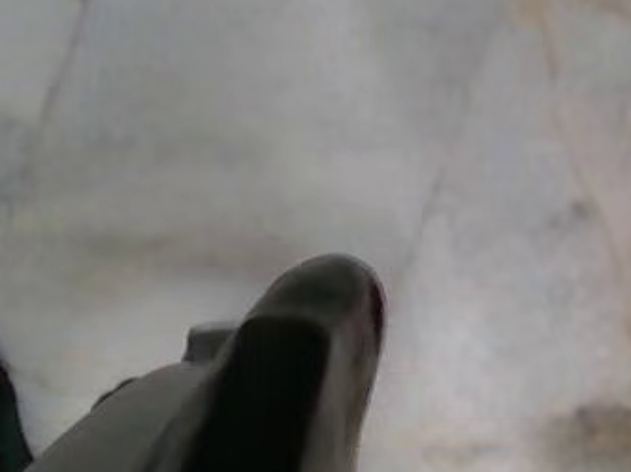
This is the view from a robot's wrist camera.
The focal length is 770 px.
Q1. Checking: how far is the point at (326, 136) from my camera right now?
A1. around 63.0 cm

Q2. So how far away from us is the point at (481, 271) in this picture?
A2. around 62.1 cm

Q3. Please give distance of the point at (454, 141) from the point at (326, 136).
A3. around 10.5 cm

